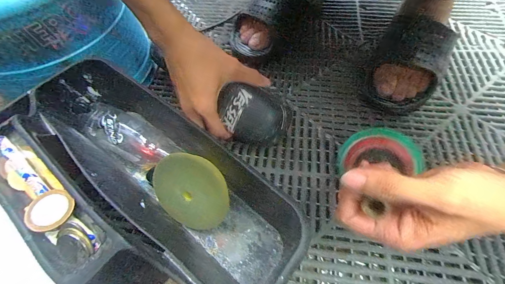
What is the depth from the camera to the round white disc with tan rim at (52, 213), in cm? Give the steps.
Edge pixels: (24, 210), (73, 210)
Actual span parallel to the image plane ≈ 3.4 cm
Apparent span = 73 - 24 = 49 px
Focal length ≈ 250 px
Depth = focal length · actual span / apparent span = 250 · 3.4 / 49 = 17.3 cm
